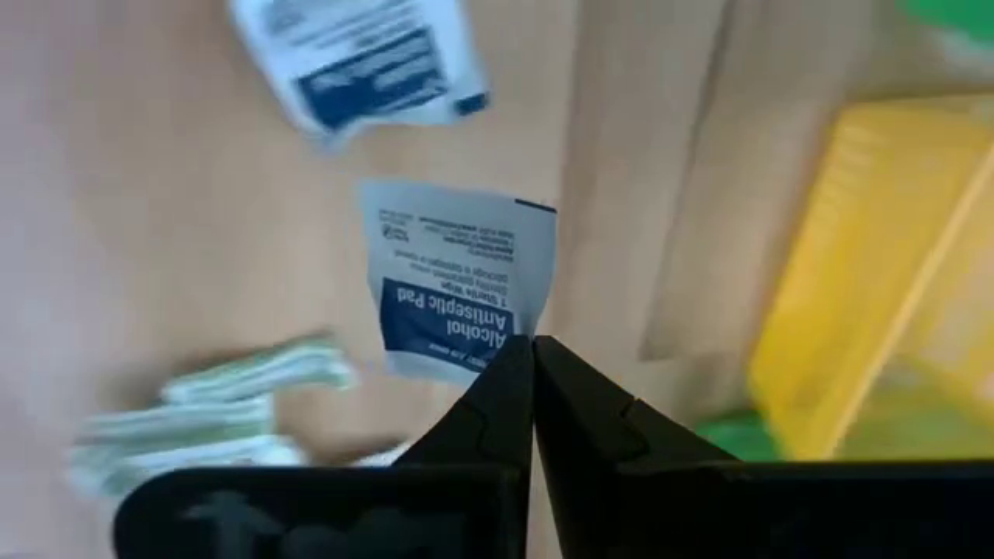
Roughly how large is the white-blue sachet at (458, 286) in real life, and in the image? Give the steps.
Real span ≈ 3.8 cm
Edge pixels: (366, 274), (546, 298)
Span in pixels = √((546 - 366)² + (298 - 274)²) = 182 px
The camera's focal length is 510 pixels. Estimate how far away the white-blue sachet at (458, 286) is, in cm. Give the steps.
Distance from the camera = focal length · real span / span in pixels = 510 · 3.8 / 182 = 10.6 cm
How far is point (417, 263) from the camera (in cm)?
10.3
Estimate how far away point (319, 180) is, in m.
0.143
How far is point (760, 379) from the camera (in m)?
0.220
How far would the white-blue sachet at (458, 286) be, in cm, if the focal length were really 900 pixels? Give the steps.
Distance from the camera = focal length · real span / span in pixels = 900 · 3.8 / 182 = 18.8 cm
